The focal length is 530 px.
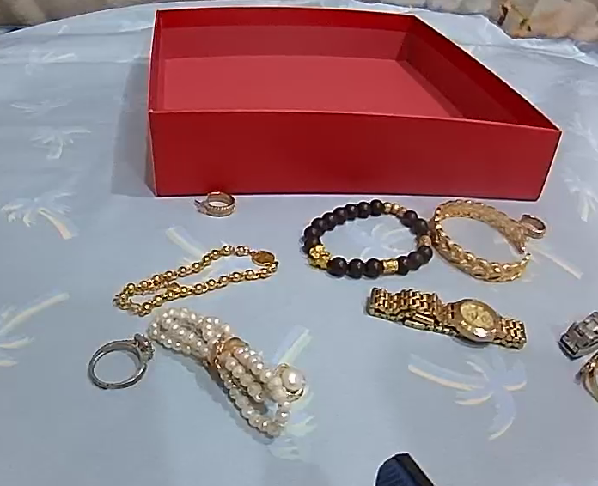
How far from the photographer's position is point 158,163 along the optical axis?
25.7cm

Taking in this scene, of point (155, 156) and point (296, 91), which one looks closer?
point (155, 156)

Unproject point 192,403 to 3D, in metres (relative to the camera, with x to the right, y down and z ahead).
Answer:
(-0.034, 0.053, 0.165)

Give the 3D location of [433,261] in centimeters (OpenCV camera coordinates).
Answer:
(6.5, 0.7, 25.0)

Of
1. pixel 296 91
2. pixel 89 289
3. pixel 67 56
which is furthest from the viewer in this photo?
pixel 67 56

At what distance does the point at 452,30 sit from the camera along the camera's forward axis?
55.9cm

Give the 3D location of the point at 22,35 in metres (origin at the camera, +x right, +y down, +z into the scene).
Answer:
(-0.280, -0.236, 0.484)

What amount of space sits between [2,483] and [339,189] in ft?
0.71

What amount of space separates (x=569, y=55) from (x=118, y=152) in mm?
593

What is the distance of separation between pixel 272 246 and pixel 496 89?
0.728 ft

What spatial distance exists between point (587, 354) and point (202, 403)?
170mm

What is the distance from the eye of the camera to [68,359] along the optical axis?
172 millimetres

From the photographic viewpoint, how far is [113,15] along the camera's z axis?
517 millimetres

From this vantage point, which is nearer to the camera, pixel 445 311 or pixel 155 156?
pixel 445 311

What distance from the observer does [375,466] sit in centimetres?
15.4

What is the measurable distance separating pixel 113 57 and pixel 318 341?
377mm

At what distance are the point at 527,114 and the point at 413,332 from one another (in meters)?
0.20

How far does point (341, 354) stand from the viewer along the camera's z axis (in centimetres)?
19.3

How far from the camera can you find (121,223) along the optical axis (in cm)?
24.5

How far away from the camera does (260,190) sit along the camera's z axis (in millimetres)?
276

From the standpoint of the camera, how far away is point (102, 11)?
1.709ft

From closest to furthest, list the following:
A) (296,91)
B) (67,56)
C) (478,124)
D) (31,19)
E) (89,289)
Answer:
1. (89,289)
2. (478,124)
3. (296,91)
4. (67,56)
5. (31,19)

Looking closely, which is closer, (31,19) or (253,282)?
(253,282)
